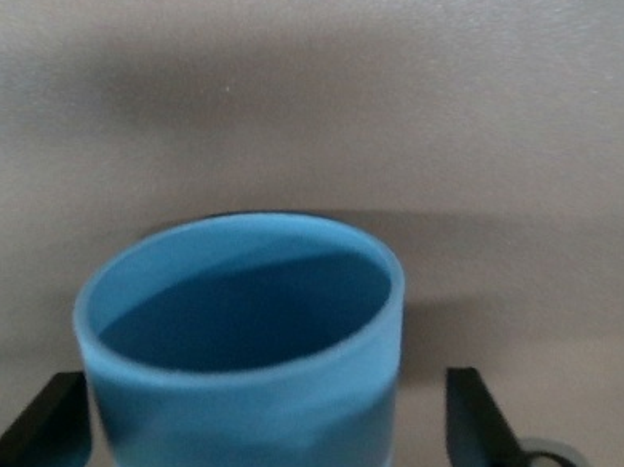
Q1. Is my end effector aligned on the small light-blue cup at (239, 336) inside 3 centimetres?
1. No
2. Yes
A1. 2

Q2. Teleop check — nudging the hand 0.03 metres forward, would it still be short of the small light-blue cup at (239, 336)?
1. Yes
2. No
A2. 2

